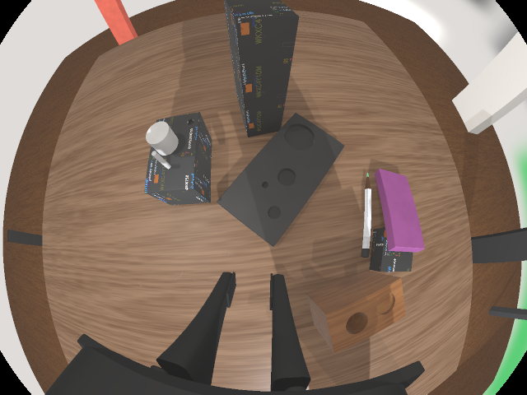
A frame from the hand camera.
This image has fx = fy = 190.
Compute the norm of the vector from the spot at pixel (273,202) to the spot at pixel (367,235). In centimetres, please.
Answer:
Approx. 12.1 centimeters.
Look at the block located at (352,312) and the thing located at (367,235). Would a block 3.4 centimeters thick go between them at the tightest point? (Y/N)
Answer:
N.
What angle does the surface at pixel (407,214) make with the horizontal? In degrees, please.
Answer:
Approx. 19 deg.
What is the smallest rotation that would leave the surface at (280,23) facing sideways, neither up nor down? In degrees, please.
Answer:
Approx. 0 deg.
